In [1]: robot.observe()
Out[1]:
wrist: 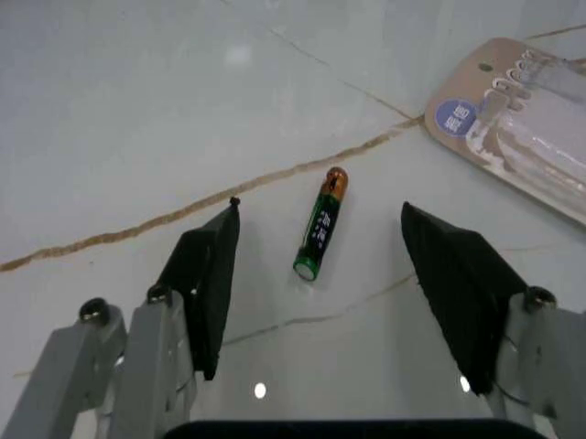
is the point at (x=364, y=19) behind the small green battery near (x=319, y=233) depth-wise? yes
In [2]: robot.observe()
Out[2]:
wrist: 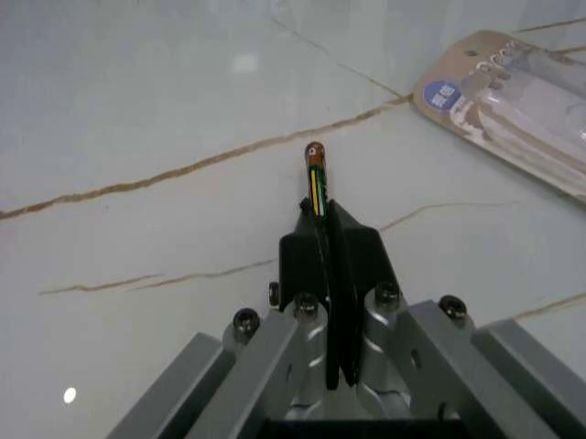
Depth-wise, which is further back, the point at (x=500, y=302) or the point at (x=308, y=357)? the point at (x=500, y=302)
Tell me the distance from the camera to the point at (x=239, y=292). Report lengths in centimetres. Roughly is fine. 16 centimetres
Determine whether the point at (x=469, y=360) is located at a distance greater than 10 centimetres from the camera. no
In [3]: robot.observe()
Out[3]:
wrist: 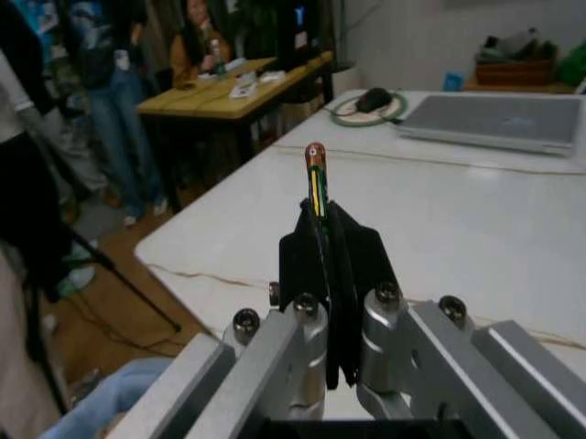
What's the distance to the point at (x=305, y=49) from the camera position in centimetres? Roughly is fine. 167 centimetres
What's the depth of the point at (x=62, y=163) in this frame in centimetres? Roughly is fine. 254 centimetres
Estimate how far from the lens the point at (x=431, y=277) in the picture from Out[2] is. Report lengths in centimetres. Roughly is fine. 16 centimetres
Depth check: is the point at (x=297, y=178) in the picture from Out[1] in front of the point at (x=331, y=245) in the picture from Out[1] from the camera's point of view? no
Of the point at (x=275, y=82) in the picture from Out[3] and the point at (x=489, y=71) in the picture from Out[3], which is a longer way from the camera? the point at (x=489, y=71) in the picture from Out[3]
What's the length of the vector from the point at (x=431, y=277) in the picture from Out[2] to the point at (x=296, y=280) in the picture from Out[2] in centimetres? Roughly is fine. 9 centimetres
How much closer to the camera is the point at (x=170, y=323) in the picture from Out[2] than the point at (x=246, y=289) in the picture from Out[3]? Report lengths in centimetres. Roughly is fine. 31 centimetres
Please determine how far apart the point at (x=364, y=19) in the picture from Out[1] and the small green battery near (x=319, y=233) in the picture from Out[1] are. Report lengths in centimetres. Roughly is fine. 16 centimetres
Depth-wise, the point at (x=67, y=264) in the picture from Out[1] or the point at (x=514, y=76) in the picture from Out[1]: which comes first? the point at (x=67, y=264) in the picture from Out[1]
